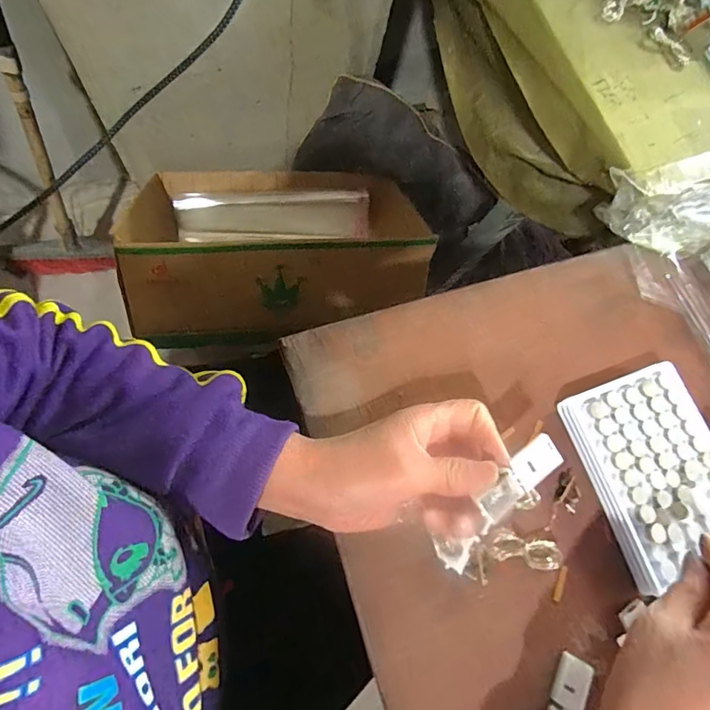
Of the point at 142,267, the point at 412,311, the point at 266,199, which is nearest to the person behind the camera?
the point at 412,311

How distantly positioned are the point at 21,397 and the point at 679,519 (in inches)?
16.49

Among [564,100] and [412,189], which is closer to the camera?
[564,100]

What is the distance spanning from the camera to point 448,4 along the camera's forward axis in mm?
542

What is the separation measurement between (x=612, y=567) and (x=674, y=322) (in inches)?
7.73

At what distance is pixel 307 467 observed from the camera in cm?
27.7

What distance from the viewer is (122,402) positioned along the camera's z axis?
0.920 feet

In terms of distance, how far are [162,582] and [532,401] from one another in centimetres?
26.7

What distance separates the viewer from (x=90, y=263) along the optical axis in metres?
0.99

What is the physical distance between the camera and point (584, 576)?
34.1cm

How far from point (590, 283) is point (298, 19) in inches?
21.65

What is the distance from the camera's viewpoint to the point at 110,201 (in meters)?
1.13

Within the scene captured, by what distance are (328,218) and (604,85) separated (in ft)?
1.76

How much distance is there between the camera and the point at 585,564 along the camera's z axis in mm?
342

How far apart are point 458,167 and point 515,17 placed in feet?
1.28

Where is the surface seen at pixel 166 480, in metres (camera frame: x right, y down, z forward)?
(-0.113, 0.072, 0.287)

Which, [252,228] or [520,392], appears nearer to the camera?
[520,392]

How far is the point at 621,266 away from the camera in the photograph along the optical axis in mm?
390

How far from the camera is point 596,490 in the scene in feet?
1.13

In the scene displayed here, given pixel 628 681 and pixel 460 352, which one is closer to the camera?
pixel 628 681

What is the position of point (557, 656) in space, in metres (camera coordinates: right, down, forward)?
(0.127, 0.185, 0.327)

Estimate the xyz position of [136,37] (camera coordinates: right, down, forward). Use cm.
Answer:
(-28.8, -41.8, 53.7)

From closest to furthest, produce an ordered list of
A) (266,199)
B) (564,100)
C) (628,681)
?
(628,681), (564,100), (266,199)
